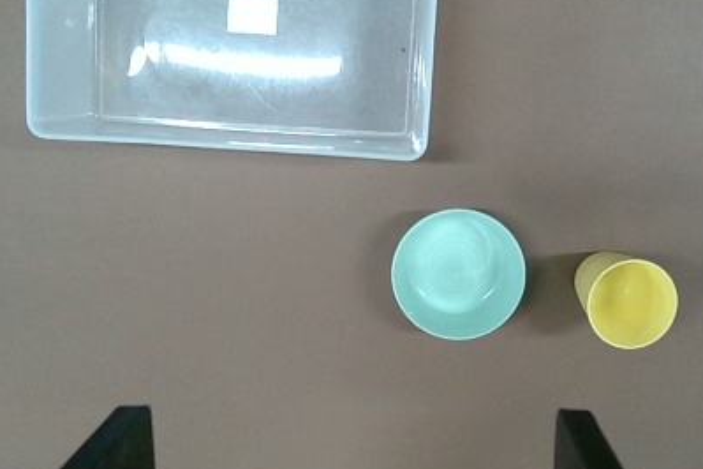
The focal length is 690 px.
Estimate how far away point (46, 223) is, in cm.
65.0
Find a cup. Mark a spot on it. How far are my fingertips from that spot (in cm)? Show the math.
Where the fingertips would meet: pixel (353, 451), depth ~ 16.4 cm
Cup: pixel (628, 298), depth ~ 61.2 cm
Forward = object depth - fingertip depth = 61.2 - 16.4 = 44.8 cm
Right of the fingertips ~ 21.8 cm
Down from the fingertips ~ 3.3 cm
Total distance = sqrt(forward**2 + right**2 + down**2) = sqrt(44.8**2 + 21.8**2 + 3.3**2) = 49.9 cm
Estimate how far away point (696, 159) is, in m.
0.64
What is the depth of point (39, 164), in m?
0.64
